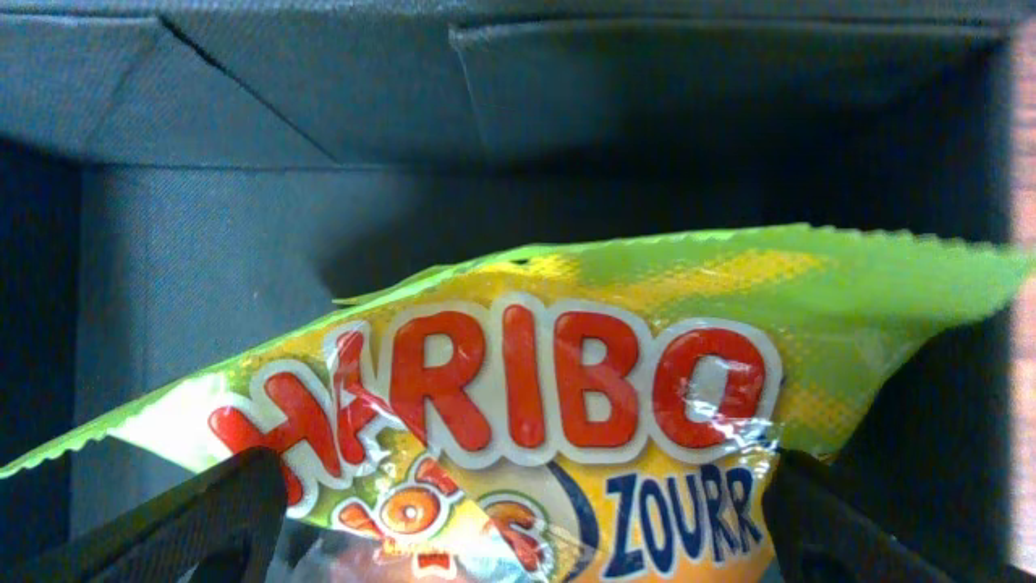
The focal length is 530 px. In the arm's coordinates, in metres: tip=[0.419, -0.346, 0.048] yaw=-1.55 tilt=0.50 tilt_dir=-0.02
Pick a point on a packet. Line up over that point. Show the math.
Packet: pixel (523, 418)
Where the gripper would land: (516, 478)
Gap right in the picture ≈ 0.000 m
Gap up in the picture ≈ 0.013 m
Picture right, in the arm's axes = (cos(yaw), sin(yaw)) = (cos(-1.55), sin(-1.55)) = (0.021, -1.000)
Picture up, in the arm's axes = (-sin(yaw), cos(yaw)) = (1.000, 0.021)
Move = gap right × picture right + gap up × picture up = 0.000 × (0.021, -1.000) + 0.013 × (1.000, 0.021) = (0.013, 0.000) m
Goal = tip + move = (0.419, -0.346) + (0.013, 0.000) = (0.432, -0.346) m
Distance to move = √(0.013² + 0.000²) = 0.013 m
Lined up before moving (within 0.02 m)? 0.013 < 0.02, so yes
